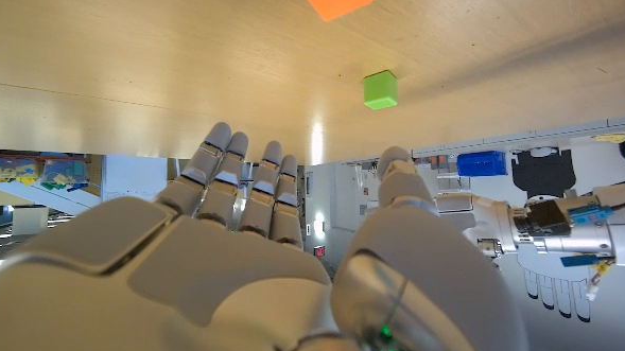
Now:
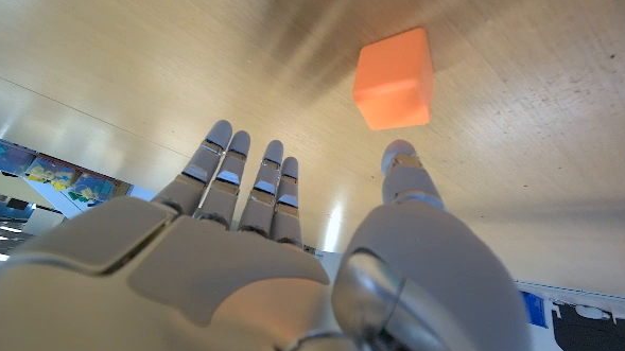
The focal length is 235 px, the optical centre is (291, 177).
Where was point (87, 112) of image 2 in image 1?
[29, 85]
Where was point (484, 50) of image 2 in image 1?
out of view
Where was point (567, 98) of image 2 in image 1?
out of view
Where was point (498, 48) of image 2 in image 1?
out of view
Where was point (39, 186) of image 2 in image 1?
[6, 186]
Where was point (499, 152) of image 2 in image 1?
[446, 16]
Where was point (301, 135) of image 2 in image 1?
[262, 48]
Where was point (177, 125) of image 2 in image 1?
[133, 73]
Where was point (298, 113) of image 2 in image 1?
[253, 25]
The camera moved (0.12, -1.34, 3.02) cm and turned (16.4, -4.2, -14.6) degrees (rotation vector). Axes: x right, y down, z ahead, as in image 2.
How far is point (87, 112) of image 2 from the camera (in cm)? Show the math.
In image 1: (29, 85)
Lens distortion: small, but non-square pixels can throw off triangulation
Depth ≈ 42.0 cm
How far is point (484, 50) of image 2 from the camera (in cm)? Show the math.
In image 1: out of view, so can't triangulate
Depth ≈ 16.0 cm
